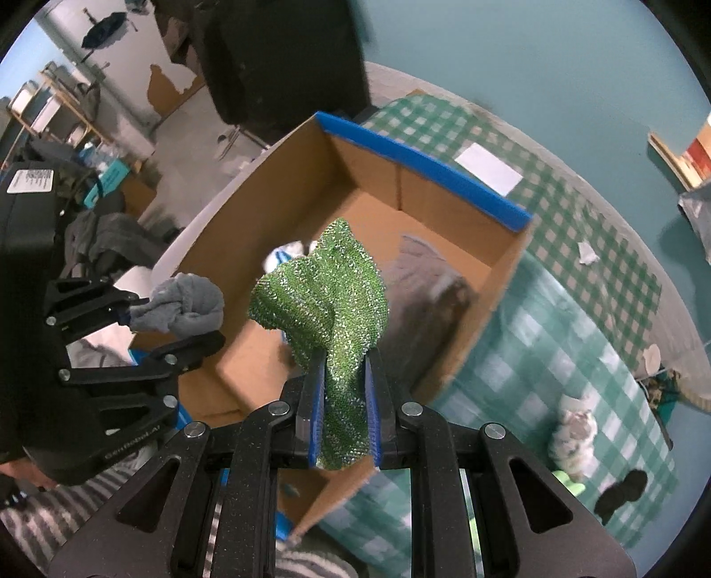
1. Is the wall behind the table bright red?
No, it is blue.
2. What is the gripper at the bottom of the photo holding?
It is holding a sparkly green cloth.
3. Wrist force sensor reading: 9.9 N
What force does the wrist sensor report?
The wrist sensor reports a force of 9.9 N.
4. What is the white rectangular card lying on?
A green checked tablecloth
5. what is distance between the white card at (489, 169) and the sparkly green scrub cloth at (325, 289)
Measured in 3D, the distance from the white card at (489, 169) to the sparkly green scrub cloth at (325, 289) is 780mm.
